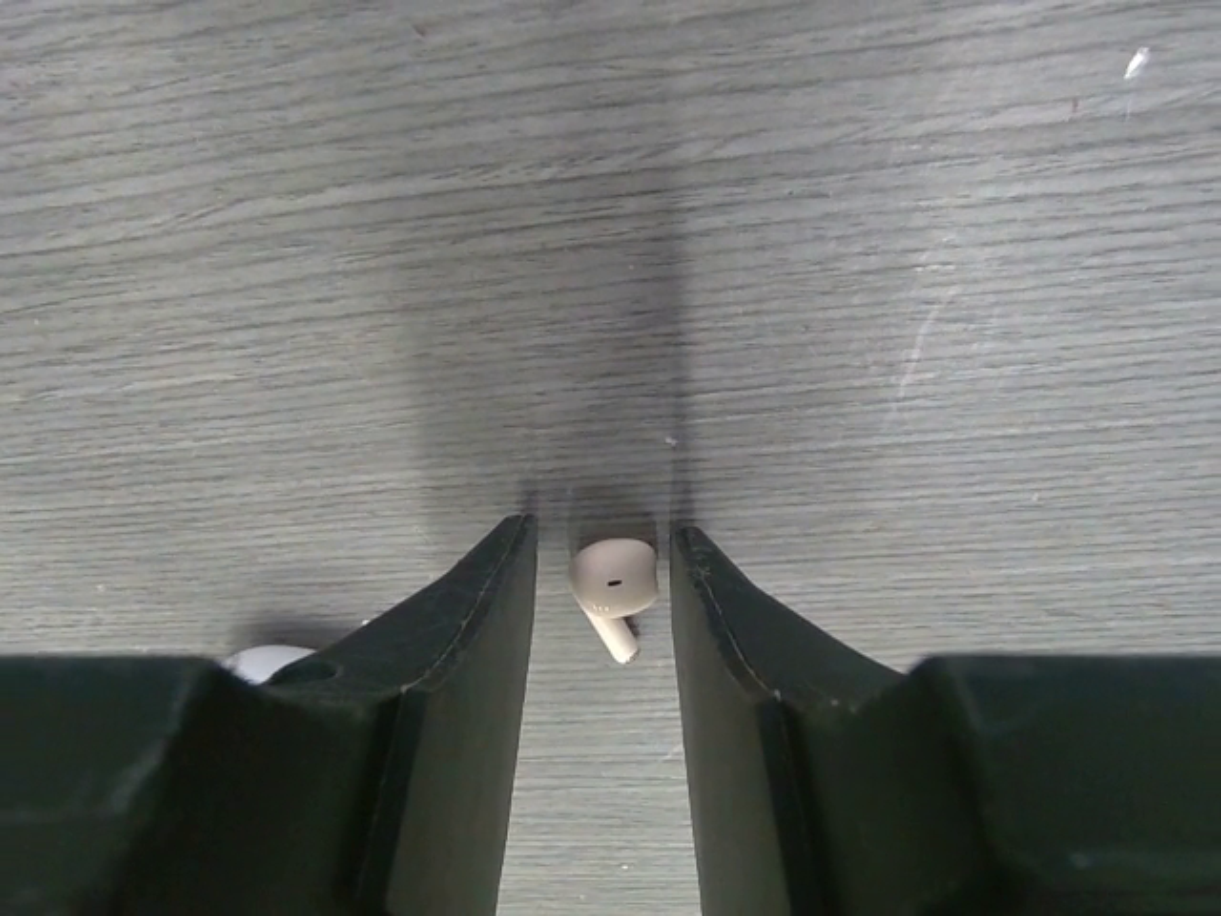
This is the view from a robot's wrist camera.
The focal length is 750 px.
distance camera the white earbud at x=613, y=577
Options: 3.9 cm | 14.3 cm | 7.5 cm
14.3 cm
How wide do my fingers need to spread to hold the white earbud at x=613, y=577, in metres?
0.015 m
